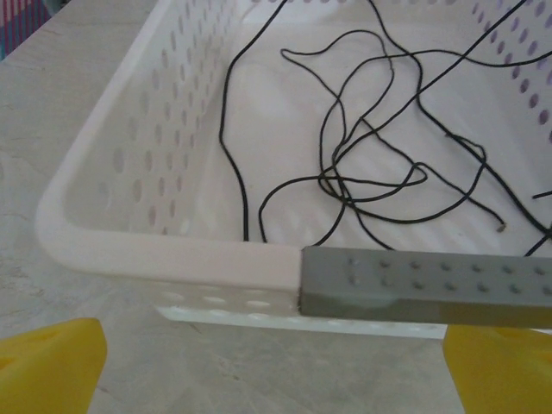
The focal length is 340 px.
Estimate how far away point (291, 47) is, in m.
0.271
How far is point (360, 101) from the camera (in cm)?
22.9
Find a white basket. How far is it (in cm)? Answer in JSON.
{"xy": [173, 250], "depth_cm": 7.4}
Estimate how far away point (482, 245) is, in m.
0.162
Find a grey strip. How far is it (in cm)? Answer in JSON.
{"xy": [431, 285], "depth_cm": 6.8}
